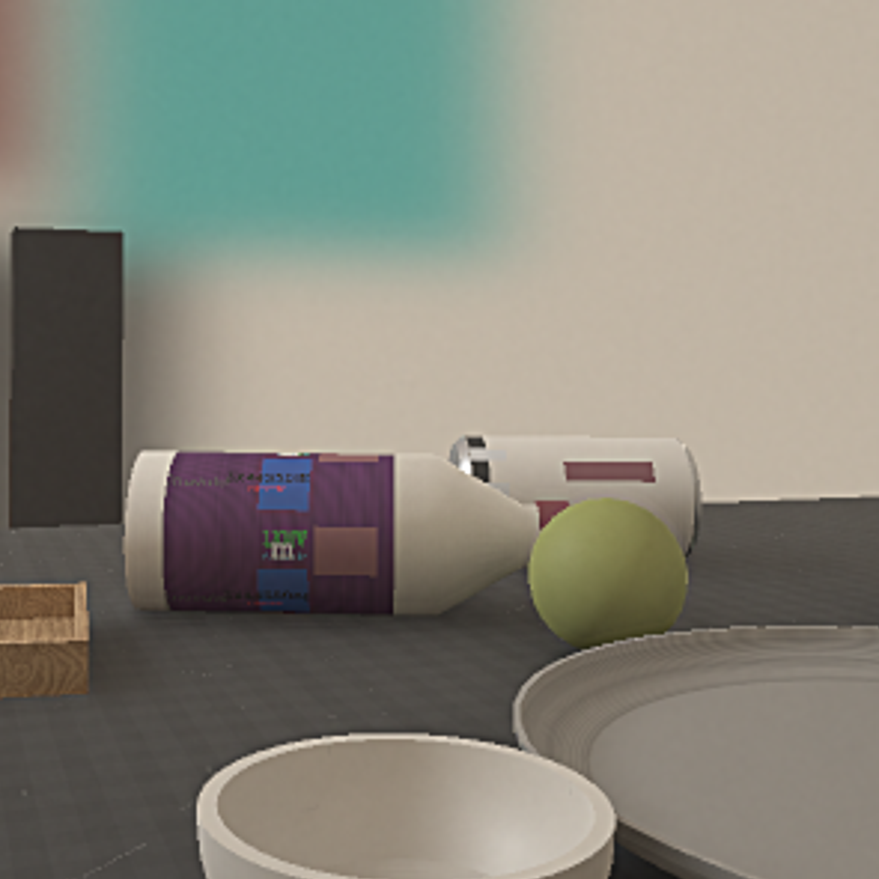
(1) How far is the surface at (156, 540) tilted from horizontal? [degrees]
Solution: about 89 degrees
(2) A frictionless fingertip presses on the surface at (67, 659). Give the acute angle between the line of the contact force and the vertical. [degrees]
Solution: about 90 degrees
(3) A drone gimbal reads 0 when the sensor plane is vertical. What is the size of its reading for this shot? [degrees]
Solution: about 4 degrees
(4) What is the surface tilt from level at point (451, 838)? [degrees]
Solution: about 50 degrees
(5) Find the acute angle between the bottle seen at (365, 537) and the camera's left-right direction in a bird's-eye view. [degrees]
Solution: about 2 degrees
